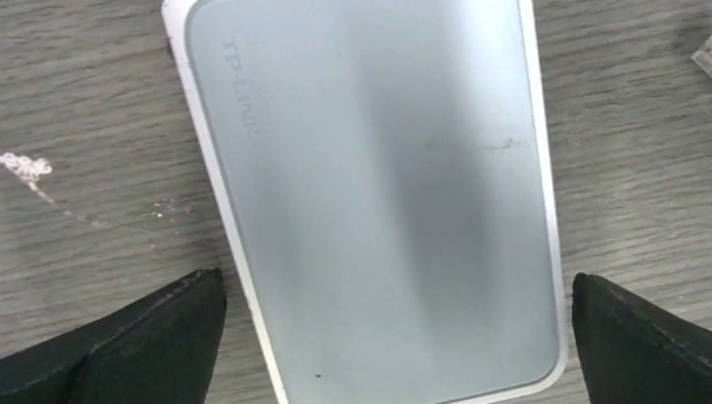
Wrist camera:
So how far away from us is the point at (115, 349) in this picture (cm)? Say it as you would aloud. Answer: Ten centimetres
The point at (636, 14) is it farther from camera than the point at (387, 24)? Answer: Yes
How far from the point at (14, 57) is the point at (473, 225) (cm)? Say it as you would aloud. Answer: Eleven centimetres
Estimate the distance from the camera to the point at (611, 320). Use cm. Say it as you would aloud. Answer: Twelve centimetres
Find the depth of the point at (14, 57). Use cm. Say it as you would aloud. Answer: Fourteen centimetres
